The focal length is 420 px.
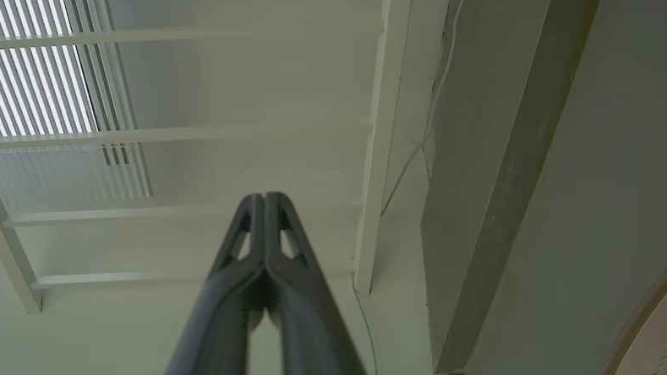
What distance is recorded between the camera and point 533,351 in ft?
2.700

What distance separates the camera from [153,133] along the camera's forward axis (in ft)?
2.478

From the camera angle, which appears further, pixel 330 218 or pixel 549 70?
pixel 330 218

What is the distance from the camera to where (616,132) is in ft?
2.015

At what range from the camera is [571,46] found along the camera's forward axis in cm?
64.8

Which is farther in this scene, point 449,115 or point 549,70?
point 449,115

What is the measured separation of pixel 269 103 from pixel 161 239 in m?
0.446

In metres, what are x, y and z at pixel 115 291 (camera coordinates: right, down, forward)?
(-0.551, 0.271, 0.977)

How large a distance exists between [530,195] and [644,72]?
10.98 inches

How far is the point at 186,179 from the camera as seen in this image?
105.9cm

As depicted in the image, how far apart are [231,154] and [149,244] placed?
316 mm

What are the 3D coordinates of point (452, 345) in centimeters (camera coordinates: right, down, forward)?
(26.7, 36.4, 102.4)

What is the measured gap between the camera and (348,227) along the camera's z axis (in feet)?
3.577

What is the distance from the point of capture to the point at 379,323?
3.508 feet

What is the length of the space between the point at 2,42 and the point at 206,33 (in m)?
0.375

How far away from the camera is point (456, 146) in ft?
2.968

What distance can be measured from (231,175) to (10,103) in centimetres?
54.0

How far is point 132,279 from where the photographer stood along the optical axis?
960mm

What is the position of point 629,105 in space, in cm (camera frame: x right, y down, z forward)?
(37.2, -10.6, 59.2)

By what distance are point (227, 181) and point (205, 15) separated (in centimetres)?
43.0

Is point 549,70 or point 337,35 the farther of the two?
point 337,35
